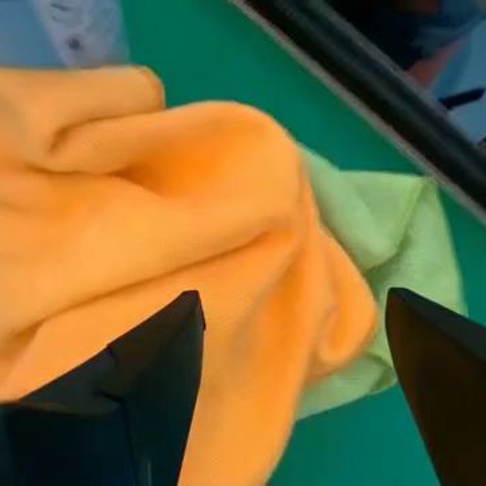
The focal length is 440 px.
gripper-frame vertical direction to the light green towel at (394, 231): down
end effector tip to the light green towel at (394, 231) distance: 15.1 centimetres
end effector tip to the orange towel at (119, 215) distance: 10.2 centimetres
